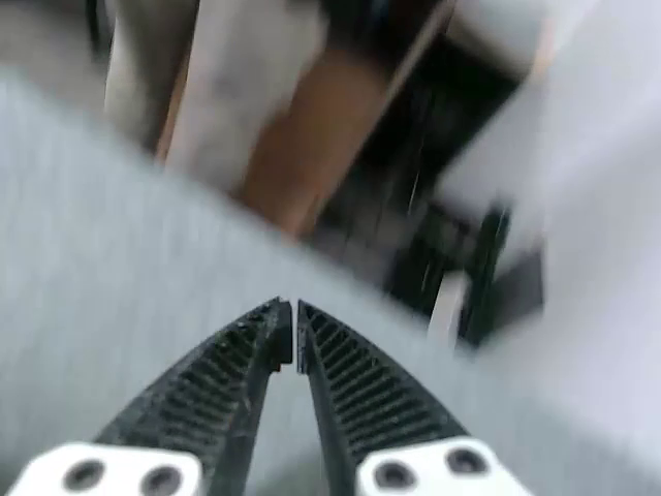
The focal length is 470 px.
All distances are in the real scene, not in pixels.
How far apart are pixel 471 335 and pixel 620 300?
36.2 cm

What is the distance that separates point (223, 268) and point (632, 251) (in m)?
0.558

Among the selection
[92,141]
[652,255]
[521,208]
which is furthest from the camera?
[521,208]

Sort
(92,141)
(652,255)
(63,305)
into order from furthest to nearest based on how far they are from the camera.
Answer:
(652,255) > (92,141) > (63,305)

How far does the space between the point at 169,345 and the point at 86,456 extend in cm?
31.3

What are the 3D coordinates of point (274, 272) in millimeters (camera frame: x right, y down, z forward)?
(-47, 30, 437)

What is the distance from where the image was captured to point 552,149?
941 mm

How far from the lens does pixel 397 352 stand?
1.389 feet

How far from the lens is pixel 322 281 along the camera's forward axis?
1.462 ft

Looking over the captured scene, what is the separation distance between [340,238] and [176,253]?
917 millimetres

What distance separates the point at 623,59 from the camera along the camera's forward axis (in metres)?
0.799

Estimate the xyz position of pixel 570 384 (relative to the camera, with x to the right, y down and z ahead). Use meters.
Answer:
(0.348, 0.204, 0.667)

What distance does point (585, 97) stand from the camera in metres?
0.879

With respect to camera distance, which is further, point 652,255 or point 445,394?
point 652,255

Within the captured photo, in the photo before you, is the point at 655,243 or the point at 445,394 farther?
the point at 655,243

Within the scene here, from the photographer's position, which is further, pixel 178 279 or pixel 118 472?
pixel 178 279

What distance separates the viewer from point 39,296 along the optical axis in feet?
1.199

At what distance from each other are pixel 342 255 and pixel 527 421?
0.881 metres

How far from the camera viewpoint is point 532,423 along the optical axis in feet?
1.384

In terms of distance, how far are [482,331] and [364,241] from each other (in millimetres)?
481

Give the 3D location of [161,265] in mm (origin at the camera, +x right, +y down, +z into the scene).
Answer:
(-142, 21, 410)

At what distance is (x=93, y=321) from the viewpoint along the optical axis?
366 mm

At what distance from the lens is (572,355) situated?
68.3 centimetres
